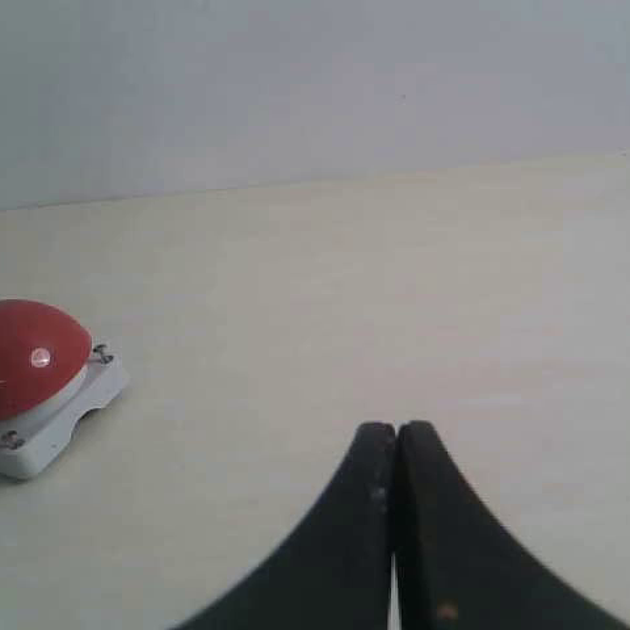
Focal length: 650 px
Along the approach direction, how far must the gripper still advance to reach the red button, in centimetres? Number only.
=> 21.1
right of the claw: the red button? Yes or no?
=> No
